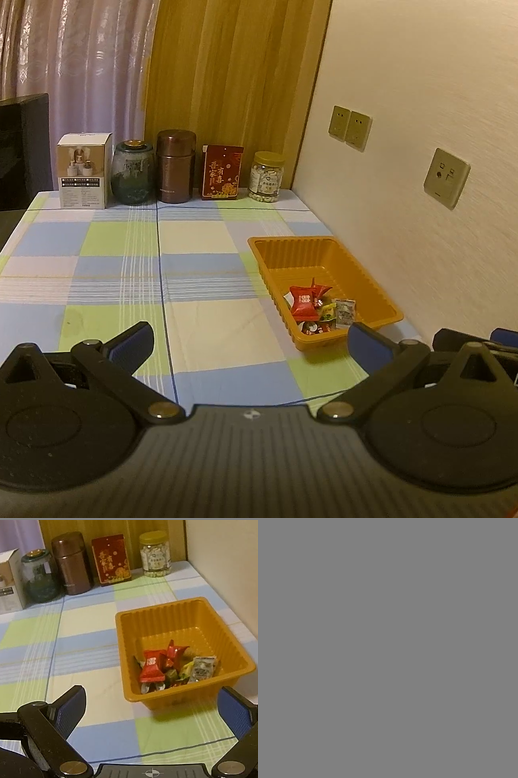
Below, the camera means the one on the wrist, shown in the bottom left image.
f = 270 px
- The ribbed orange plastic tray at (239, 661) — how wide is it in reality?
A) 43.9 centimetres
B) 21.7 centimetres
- B) 21.7 centimetres
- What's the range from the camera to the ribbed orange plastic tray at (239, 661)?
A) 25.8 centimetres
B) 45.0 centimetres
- B) 45.0 centimetres
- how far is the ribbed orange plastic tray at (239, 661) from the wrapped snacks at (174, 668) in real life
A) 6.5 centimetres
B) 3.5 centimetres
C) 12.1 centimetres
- C) 12.1 centimetres
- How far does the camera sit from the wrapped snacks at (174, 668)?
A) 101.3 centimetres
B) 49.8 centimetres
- B) 49.8 centimetres
